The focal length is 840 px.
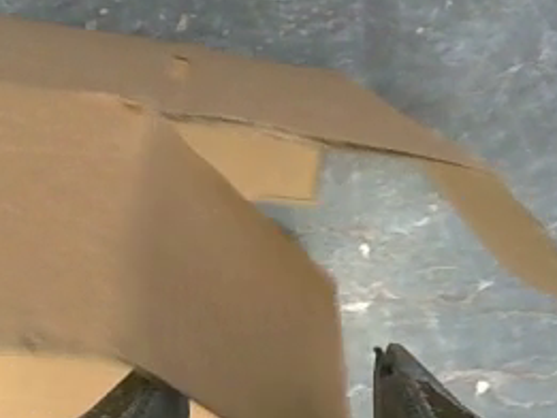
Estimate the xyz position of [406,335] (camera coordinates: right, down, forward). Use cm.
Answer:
(5.5, 5.5, 35.4)

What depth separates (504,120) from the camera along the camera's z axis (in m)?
0.347

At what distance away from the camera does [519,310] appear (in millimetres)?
353

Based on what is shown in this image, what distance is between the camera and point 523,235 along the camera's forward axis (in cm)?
34.9

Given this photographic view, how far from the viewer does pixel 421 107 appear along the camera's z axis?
1.135 ft

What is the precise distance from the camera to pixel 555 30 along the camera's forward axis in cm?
34.4

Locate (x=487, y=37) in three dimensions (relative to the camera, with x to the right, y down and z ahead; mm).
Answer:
(85, -69, 344)

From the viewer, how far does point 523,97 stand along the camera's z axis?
0.346 metres

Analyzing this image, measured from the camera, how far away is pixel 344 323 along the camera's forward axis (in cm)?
35.1

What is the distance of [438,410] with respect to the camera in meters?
0.109

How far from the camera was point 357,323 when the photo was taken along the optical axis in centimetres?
35.2
